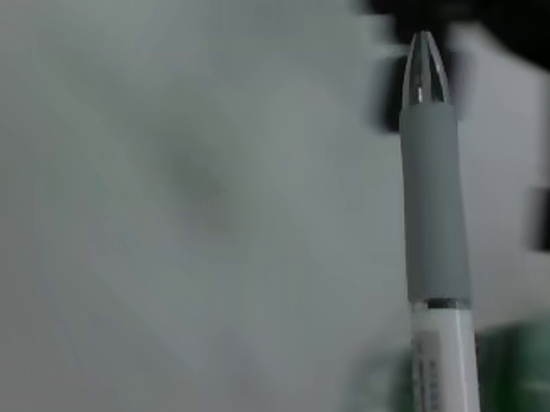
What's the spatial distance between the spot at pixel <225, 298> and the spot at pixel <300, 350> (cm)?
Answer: Around 4.3 cm.
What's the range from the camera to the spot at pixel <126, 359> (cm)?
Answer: 33.7 cm, roughly.
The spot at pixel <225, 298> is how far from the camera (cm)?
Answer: That's 38.0 cm.
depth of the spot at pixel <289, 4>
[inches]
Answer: Maybe 18.4 in.
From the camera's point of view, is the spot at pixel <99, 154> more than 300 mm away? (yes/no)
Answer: Yes
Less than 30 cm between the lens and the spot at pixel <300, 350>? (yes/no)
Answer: No
